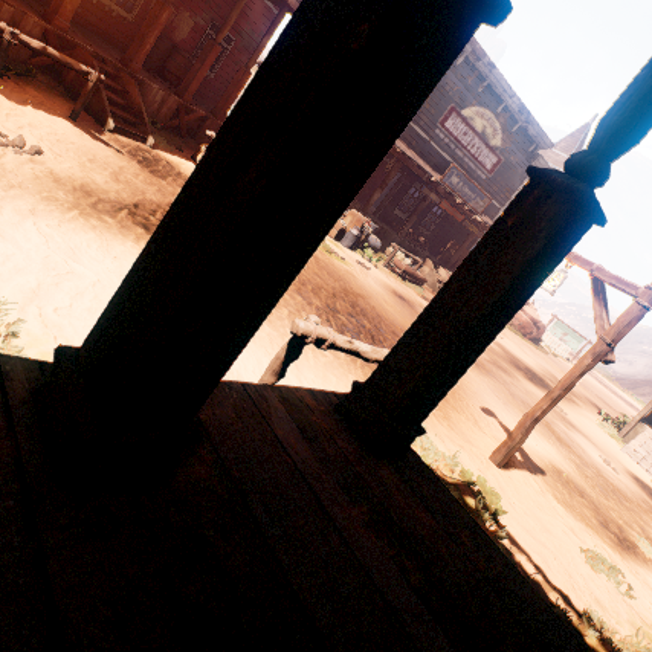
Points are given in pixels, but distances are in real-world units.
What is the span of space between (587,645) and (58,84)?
11580 mm

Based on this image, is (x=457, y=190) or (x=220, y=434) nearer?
(x=220, y=434)

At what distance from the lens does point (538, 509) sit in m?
6.87

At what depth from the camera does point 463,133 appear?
21.1m

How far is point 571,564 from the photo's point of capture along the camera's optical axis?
6.07 metres

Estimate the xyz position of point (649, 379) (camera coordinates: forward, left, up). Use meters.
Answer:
(63.24, -39.72, -6.03)

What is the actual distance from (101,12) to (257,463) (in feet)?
46.2

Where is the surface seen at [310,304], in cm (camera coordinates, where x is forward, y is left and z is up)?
(792, 26, 39)

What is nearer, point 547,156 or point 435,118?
point 435,118

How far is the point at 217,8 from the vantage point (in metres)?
14.1

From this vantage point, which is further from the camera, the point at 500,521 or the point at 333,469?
the point at 500,521

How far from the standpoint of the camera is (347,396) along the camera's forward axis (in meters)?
2.79

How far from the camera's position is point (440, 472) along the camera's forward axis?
5717 mm

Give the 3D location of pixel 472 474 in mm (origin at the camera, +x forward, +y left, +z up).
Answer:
(6111, -1710, -1687)

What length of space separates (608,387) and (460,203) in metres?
33.4

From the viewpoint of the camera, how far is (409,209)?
73.7 feet

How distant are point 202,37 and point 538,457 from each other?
1484 cm

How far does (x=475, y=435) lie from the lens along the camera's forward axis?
304 inches

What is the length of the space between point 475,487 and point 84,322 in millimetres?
4656

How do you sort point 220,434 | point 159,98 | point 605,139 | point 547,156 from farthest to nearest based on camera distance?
point 547,156
point 159,98
point 605,139
point 220,434

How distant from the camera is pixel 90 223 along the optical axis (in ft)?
16.8

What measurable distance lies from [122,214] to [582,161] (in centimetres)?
520

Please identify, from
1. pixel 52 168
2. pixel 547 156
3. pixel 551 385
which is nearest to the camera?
pixel 52 168
